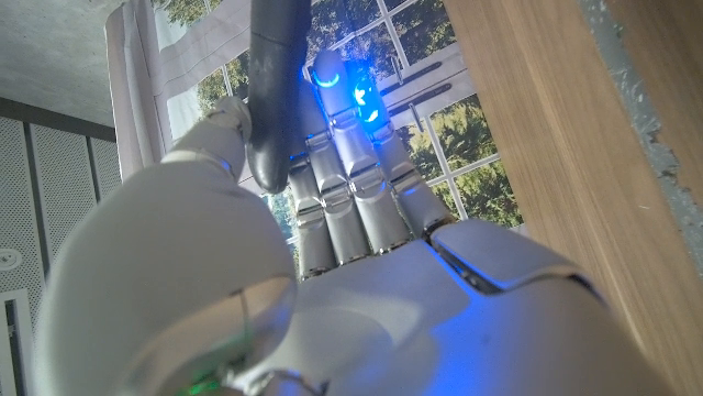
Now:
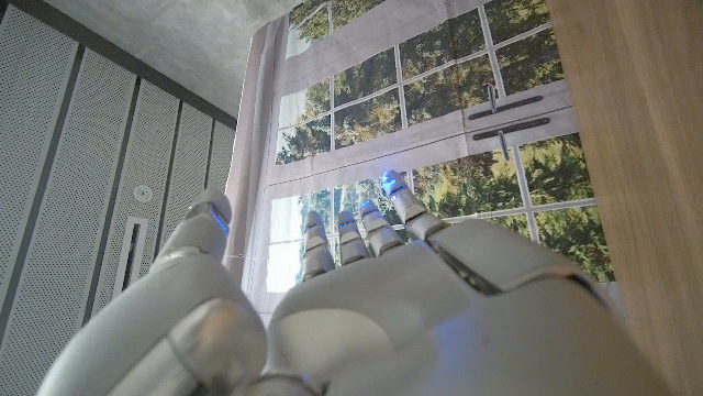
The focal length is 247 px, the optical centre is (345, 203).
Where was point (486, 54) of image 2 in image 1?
[382, 22]
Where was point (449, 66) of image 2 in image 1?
[350, 40]
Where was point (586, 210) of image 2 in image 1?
[493, 166]
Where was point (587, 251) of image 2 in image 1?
[499, 202]
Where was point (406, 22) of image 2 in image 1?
out of view
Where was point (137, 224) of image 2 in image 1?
[11, 301]
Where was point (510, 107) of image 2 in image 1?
[415, 77]
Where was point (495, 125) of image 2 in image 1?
[406, 98]
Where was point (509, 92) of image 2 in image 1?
[411, 62]
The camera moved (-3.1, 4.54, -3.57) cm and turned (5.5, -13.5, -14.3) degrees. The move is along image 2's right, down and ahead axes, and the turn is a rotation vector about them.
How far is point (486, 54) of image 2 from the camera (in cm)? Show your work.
In image 1: (382, 22)
Lens distortion: small, but non-square pixels can throw off triangulation
Estimated depth ≈ 52.7 cm
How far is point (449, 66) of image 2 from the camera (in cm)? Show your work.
In image 1: (350, 40)
Lens distortion: small, but non-square pixels can throw off triangulation
Estimated depth ≈ 55.5 cm
